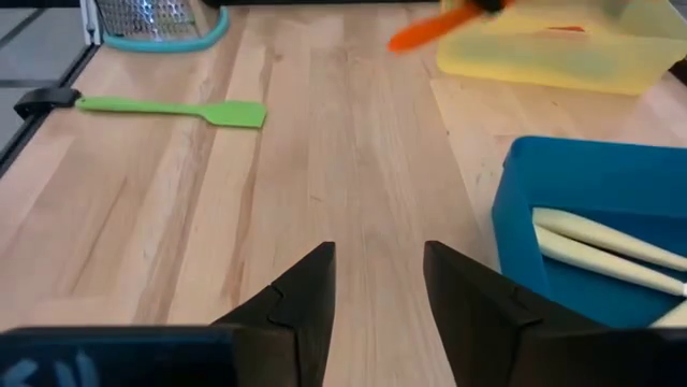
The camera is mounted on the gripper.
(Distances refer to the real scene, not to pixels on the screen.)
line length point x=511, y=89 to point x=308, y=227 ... 29.1 centimeters
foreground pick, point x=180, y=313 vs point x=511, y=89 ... Point x=180, y=313
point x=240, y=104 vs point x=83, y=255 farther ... Point x=240, y=104
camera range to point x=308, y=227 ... 28.5 centimeters
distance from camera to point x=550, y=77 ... 39.3 centimeters
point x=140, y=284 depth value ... 25.4 centimeters
